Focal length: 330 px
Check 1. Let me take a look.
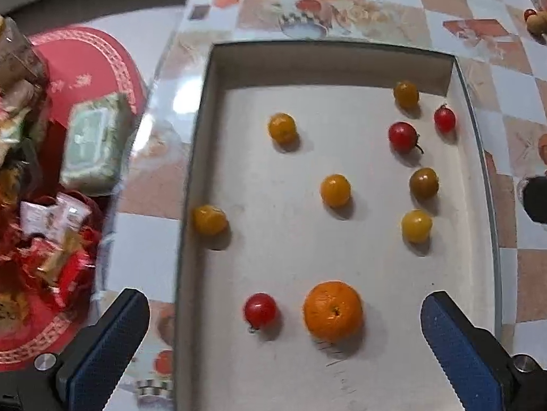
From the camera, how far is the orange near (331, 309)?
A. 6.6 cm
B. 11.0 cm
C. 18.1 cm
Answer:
C
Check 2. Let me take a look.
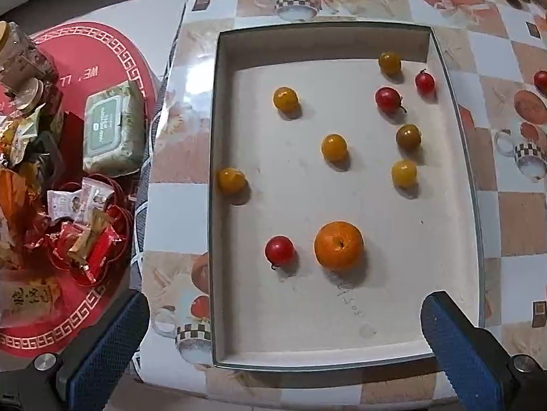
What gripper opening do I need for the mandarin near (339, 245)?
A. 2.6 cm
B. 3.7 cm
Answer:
B
